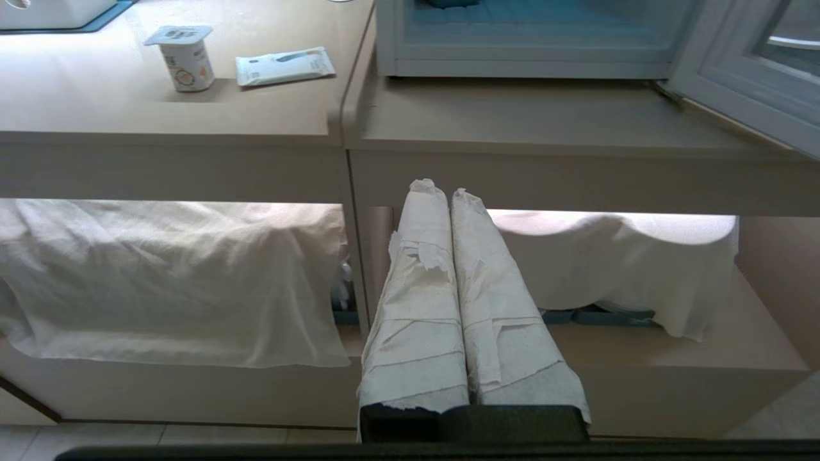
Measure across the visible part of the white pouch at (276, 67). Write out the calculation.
Real size ≈ 12.2 cm
Endpoints: (236, 73), (330, 61)
Apparent size = √((330 − 236)² + (73 − 61)²) = 95 px
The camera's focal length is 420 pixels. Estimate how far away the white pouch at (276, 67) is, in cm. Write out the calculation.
Distance from the camera = focal length × real size / apparent size = 420 × 12.2 / 95 = 53.9 cm
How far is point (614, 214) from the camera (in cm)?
70.7
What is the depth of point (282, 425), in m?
1.052
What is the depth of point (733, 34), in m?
0.418
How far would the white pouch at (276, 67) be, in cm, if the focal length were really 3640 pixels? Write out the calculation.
Distance from the camera = focal length × real size / apparent size = 3640 × 12.2 / 95 = 467.5 cm
